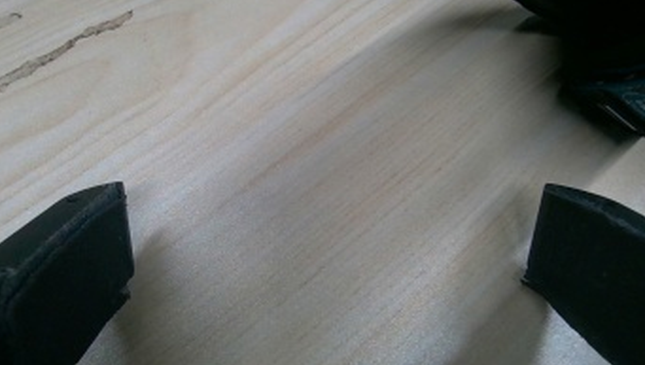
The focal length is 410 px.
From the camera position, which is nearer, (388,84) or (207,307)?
(207,307)

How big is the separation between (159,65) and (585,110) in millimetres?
134

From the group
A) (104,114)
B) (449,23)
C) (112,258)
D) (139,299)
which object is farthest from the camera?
(449,23)

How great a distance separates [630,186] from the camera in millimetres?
120

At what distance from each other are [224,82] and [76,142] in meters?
0.047

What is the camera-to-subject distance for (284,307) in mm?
100

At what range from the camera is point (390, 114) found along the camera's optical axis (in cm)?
12.5

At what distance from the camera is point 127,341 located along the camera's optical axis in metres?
0.094

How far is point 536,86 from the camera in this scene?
0.436 ft

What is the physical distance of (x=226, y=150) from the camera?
117 millimetres

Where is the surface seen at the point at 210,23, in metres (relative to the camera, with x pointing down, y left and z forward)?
(-0.055, 0.038, 0.137)

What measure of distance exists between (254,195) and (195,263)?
0.077ft

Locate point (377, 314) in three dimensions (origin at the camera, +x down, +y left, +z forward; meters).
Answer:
(0.032, -0.013, 0.101)

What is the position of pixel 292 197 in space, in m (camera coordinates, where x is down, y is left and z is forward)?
(0.004, 0.008, 0.112)

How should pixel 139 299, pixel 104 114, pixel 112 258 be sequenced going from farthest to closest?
pixel 104 114 → pixel 139 299 → pixel 112 258

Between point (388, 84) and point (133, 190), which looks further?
point (388, 84)

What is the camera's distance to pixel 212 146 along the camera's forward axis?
0.117 m

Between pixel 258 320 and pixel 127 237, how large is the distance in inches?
1.44

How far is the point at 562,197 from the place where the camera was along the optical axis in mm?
83

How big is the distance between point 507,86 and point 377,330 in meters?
0.086

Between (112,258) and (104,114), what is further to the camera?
(104,114)

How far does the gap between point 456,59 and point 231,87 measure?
7.3 centimetres

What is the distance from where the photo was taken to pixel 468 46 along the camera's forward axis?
0.138 m
